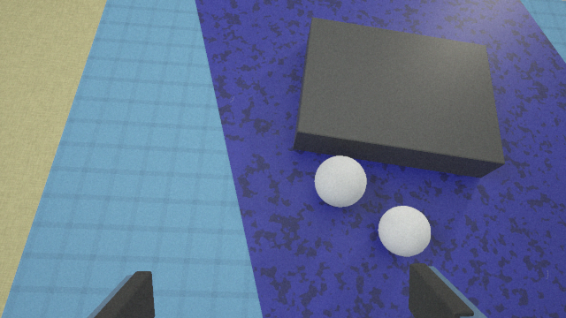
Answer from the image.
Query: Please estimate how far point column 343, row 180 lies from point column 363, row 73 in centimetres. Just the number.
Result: 11.3
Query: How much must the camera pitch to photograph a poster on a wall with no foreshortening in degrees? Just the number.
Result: 66
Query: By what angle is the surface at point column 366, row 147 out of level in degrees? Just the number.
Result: 90
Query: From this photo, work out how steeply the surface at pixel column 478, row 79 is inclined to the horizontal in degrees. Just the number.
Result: 0
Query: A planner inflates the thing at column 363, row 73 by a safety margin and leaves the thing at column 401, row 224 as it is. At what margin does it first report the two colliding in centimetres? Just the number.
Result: 4.7
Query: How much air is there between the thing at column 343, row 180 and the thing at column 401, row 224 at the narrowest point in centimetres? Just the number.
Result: 2.3
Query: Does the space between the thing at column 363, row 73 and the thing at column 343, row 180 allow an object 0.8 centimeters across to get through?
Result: Yes.
